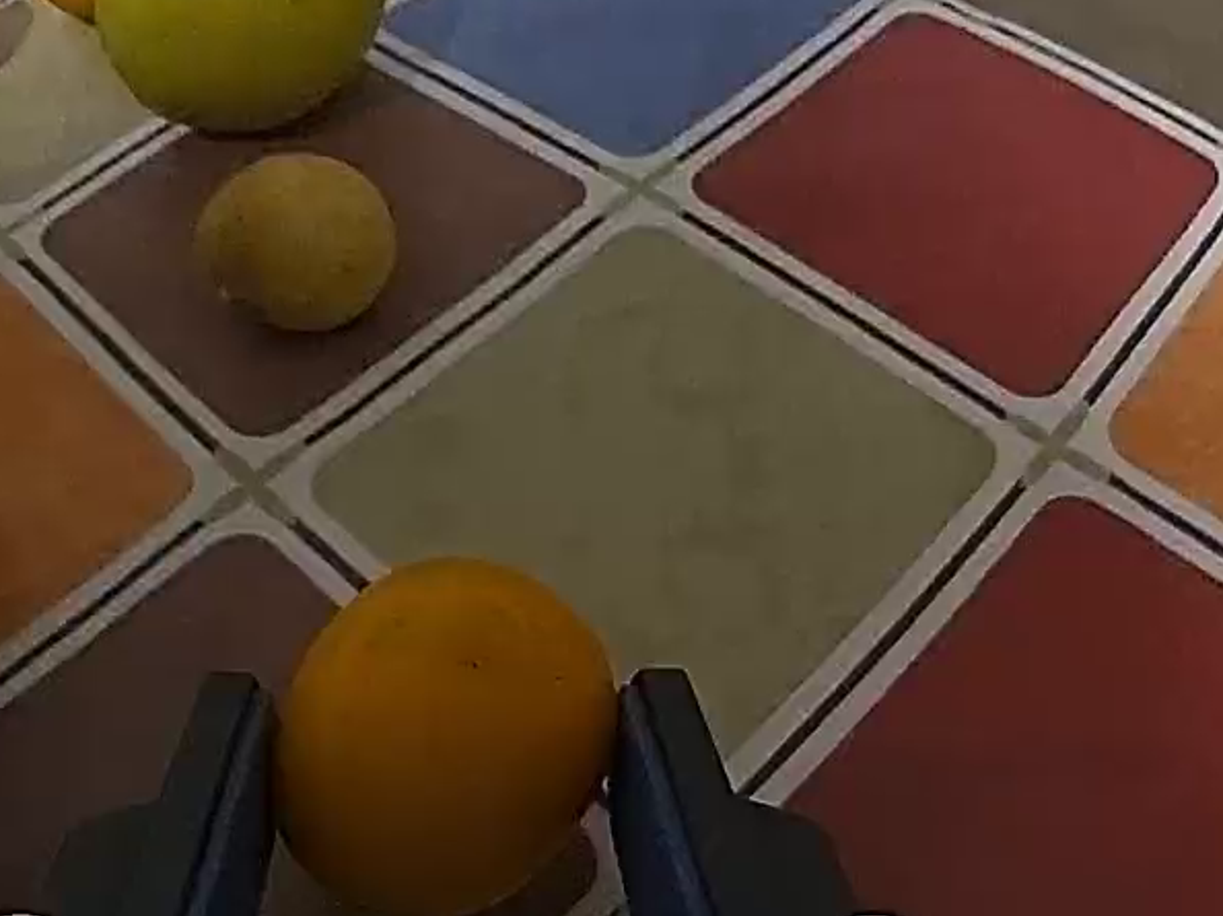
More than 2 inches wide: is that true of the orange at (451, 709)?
no

